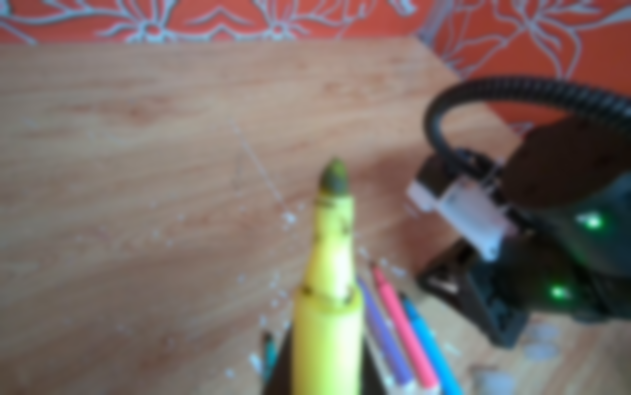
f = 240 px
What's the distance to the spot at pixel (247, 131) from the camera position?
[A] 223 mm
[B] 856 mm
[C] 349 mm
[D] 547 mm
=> C
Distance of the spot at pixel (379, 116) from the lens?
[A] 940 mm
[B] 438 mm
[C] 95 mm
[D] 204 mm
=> B
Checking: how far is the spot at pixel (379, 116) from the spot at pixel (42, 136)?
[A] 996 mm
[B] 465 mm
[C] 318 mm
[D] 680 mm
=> B
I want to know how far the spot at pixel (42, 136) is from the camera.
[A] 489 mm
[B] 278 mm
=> B
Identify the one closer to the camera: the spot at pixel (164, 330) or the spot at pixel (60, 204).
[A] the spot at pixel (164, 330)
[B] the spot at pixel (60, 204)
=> A
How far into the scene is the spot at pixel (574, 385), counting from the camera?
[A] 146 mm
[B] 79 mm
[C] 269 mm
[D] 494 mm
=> C
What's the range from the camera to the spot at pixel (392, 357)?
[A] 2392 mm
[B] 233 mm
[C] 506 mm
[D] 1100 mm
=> B
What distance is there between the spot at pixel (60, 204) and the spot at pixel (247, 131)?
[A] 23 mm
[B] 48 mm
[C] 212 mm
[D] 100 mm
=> C
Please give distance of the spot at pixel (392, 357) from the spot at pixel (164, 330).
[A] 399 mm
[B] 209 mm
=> B
